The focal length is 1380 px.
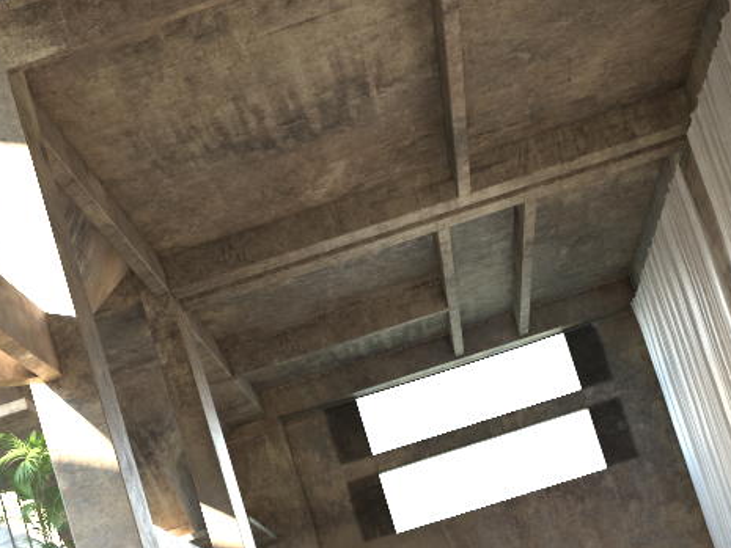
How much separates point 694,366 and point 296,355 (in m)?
7.32

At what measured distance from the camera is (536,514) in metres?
29.0

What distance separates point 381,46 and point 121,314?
6.51 m

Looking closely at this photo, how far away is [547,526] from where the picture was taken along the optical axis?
2888cm

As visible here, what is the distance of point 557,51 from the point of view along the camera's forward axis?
18945 millimetres

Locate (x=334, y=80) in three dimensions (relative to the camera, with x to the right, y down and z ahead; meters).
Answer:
(-0.38, -2.29, 17.82)

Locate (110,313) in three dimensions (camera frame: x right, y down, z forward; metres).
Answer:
(-3.84, 0.60, 21.26)

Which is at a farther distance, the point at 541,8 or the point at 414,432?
the point at 414,432

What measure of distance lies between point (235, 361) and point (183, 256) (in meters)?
5.42

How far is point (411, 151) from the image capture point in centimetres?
2050

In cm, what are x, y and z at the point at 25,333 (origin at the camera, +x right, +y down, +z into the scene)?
(-301, 53, 1245)

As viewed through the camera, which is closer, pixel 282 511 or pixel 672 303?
pixel 672 303

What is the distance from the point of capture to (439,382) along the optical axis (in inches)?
2334

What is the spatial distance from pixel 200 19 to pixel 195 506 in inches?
572

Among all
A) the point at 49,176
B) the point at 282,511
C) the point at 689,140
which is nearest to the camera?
the point at 49,176

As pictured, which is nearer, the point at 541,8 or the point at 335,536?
the point at 541,8

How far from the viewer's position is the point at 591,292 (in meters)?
30.0

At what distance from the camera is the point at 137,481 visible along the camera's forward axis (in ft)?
44.2

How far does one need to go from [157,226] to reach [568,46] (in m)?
6.14

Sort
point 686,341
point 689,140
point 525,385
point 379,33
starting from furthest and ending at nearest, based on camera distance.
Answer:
point 525,385
point 686,341
point 689,140
point 379,33

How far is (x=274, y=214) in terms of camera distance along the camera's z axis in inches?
831

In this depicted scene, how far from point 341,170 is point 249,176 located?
57.9 inches

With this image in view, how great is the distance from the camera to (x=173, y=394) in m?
20.7
